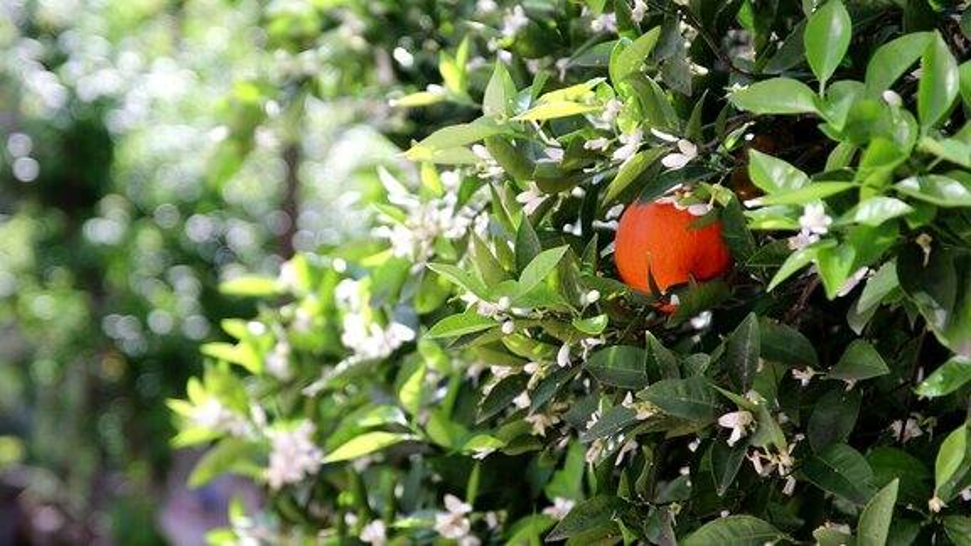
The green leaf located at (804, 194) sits 1.2 m from the camera.
